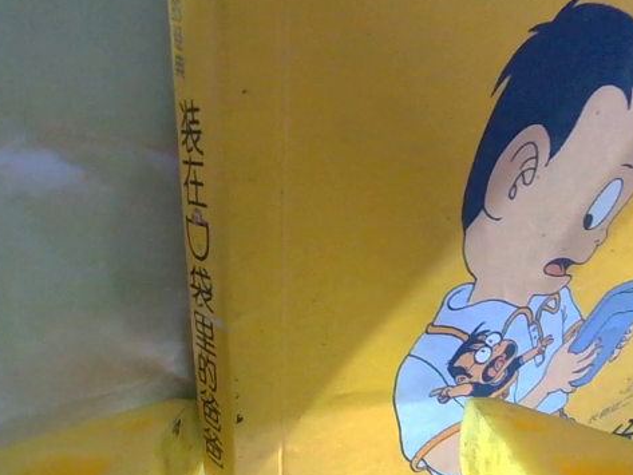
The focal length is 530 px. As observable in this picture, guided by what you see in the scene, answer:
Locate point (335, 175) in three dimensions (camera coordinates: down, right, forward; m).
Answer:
(-0.008, 0.002, 0.067)

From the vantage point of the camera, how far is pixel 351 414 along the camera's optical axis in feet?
0.29

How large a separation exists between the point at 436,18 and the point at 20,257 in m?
0.06

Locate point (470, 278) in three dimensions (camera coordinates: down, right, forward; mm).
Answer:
(7, 26, 89)

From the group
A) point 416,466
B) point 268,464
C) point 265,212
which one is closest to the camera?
point 265,212

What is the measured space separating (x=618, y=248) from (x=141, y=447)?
95 mm

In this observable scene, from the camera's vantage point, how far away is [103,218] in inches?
2.73

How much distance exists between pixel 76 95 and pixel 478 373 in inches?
3.30

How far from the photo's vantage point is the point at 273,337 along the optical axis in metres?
0.07

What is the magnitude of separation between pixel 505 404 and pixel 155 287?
5.8cm

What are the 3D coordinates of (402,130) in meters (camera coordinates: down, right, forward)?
(-0.014, 0.011, 0.069)

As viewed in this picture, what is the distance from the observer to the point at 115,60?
2.45 inches

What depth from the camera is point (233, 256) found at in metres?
0.07

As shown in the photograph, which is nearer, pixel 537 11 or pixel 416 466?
pixel 537 11

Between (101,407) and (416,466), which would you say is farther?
(416,466)

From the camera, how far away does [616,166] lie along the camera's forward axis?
0.09 m

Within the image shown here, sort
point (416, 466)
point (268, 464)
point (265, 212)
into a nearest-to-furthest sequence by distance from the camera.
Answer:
point (265, 212) < point (268, 464) < point (416, 466)

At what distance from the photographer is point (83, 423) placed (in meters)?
0.08

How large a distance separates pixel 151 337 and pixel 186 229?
0.02 metres

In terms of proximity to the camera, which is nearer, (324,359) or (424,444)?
(324,359)

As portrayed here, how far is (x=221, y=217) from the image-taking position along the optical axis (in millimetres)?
63

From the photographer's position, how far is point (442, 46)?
66 mm

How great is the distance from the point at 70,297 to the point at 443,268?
0.182 ft
